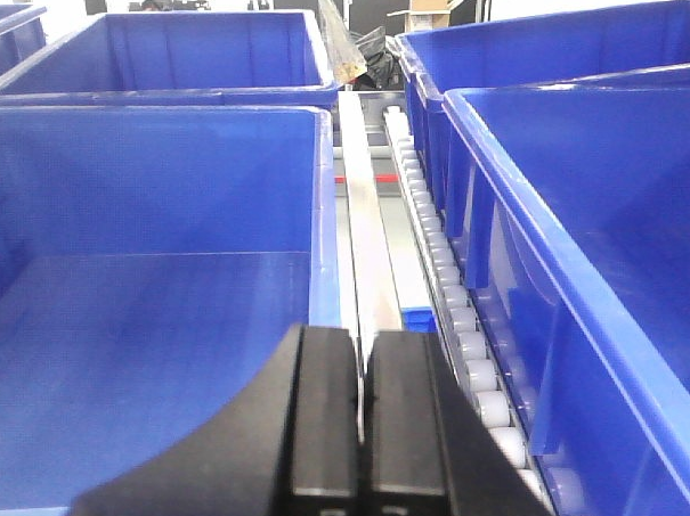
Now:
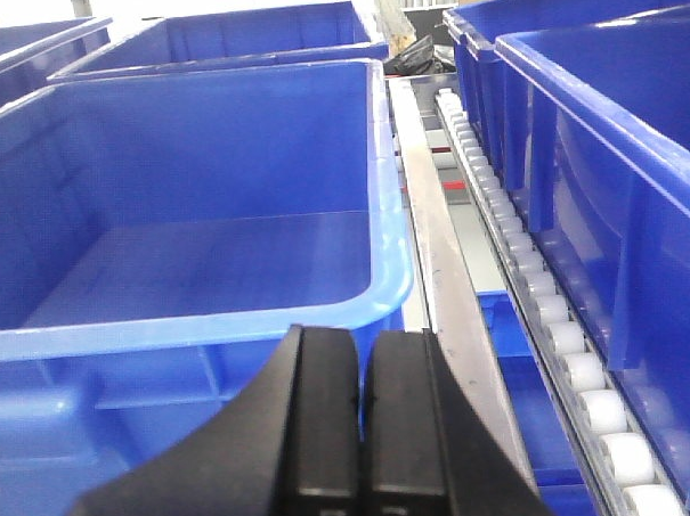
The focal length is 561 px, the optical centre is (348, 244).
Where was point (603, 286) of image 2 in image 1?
[531, 361]
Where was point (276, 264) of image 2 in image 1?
[213, 312]
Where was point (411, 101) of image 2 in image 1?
[359, 121]
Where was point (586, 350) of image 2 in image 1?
[511, 424]
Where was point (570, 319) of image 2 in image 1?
[498, 387]
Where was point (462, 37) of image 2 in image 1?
[412, 75]
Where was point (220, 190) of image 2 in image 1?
[158, 226]
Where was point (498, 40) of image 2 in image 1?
[446, 96]
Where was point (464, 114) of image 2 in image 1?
[411, 139]
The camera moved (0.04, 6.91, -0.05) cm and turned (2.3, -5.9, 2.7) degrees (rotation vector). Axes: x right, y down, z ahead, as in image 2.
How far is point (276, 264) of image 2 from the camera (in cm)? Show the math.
Match in image 1: (213, 312)
Lens distortion: small
Corrected for the turn = (213, 312) rotated by (-2.3, 5.9, -2.7) degrees = (276, 338)
Parallax in y = 338 - 264 = 74 px
Pixels from centre = 338 - 244 = 94 px
Depth = (focal length × move down - pixels from centre × move ahead) / parallax = (561 × 6.91 - 94 × (-0.05)) / 74 = (3876.51 - (-4.7)) / 74 = 3881.21 / 74 = 52.4 cm
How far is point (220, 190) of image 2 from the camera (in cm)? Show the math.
Match in image 1: (158, 226)
Lens distortion: small
Corrected for the turn = (158, 226) rotated by (-2.3, 5.9, -2.7) degrees = (220, 256)
Parallax in y = 256 - 190 = 66 px
Pixels from centre = 256 - 244 = 12 px
Depth = (focal length × move down - pixels from centre × move ahead) / parallax = (561 × 6.91 - 12 × (-0.05)) / 66 = (3876.51 - (-0.6)) / 66 = 3877.11 / 66 = 58.7 cm
